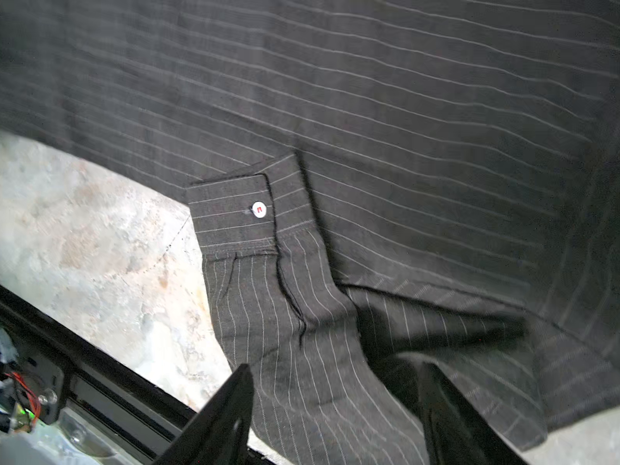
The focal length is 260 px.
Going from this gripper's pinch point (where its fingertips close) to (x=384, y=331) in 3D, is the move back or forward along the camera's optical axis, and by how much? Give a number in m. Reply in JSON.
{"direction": "forward", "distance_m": 0.086}

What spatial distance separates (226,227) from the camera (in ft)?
0.726

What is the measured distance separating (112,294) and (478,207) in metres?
0.332

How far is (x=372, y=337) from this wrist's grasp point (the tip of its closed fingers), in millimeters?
99

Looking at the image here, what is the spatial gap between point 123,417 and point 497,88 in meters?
0.418

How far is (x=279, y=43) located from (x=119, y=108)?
15.5cm

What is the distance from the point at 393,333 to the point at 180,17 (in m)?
0.284

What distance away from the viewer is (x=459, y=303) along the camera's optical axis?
16.9 cm

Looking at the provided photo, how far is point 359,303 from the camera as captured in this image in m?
0.188

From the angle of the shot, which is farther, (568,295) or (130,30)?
(130,30)

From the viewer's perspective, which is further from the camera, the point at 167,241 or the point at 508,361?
the point at 167,241

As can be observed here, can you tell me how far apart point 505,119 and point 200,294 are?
26.5 centimetres

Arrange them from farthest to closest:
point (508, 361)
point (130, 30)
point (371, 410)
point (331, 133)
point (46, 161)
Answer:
1. point (46, 161)
2. point (130, 30)
3. point (331, 133)
4. point (371, 410)
5. point (508, 361)

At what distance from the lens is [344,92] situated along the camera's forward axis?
0.181m

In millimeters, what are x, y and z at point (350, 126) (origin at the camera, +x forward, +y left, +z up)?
(183, -30, 71)

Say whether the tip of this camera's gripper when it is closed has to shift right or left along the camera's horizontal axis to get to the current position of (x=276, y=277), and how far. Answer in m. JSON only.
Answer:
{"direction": "left", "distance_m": 0.033}

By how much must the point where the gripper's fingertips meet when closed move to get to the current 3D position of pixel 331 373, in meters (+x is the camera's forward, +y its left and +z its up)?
(0.080, -0.007, -0.039)

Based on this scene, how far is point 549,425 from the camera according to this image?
0.157 m

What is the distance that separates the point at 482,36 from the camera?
0.151 meters

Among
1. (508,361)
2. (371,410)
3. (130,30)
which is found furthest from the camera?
(130,30)

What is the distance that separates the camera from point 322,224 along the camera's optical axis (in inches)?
7.72

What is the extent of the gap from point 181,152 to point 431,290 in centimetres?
22.0

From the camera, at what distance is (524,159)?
14.9 cm

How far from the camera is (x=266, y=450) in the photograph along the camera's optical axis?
235mm

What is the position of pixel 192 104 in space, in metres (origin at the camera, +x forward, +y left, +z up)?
(0.222, 0.094, 0.098)

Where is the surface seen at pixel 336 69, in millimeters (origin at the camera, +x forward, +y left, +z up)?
(181, -20, 107)

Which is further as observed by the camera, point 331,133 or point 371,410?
point 331,133
